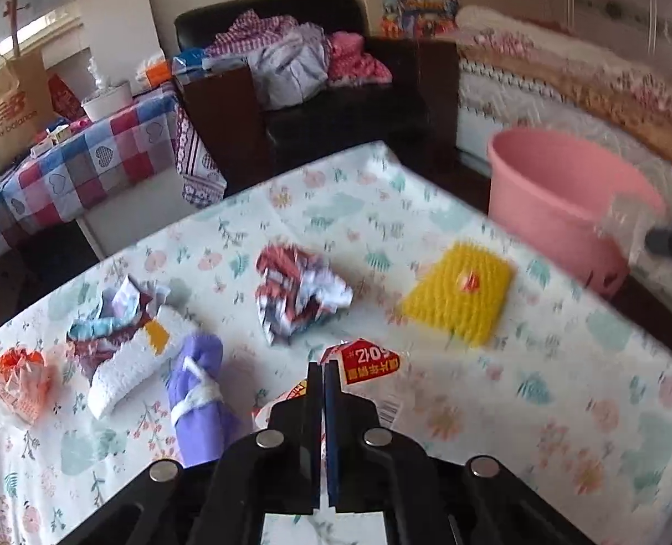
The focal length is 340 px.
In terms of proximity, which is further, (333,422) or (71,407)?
(71,407)

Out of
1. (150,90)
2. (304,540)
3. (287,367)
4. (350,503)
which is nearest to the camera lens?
(350,503)

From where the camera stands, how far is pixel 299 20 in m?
1.11

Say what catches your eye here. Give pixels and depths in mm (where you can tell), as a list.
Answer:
- pink bucket (547,199): 245 mm
- red label (370,362): 132 mm
- crumpled red-white paper (298,292): 214 mm
- orange net (18,381)
- floral table (603,381): 162 mm
- yellow foam net (458,292)

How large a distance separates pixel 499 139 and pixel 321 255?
0.847 ft

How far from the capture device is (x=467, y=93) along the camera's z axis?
41.60 inches

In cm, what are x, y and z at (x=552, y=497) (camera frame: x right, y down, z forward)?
(11.6, 11.6, 12.3)

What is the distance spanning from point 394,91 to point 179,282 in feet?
3.49

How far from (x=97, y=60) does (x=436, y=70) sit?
1280 mm

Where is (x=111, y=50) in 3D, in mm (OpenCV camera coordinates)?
(-863, -888, 908)

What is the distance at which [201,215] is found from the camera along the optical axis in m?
0.32

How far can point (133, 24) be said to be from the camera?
89.3 centimetres

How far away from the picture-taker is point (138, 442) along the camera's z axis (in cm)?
16.8

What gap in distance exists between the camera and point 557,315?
20.6 cm

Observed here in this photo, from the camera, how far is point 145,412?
18.4 cm

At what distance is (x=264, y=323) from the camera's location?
0.21 metres

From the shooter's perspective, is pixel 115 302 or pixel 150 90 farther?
pixel 150 90

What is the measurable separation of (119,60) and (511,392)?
1528 millimetres
